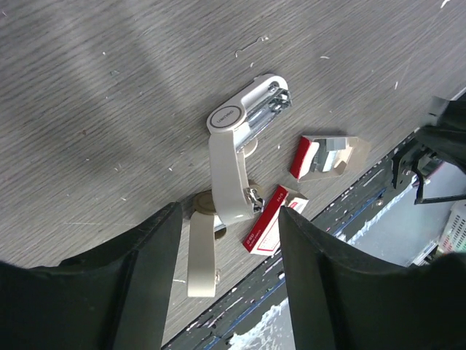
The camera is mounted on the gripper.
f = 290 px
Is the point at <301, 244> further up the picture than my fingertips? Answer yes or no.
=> No.
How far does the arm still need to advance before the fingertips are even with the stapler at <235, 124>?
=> 49 mm.
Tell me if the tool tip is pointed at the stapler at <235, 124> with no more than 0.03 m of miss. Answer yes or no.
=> Yes.
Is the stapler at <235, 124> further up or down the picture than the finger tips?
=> Up.
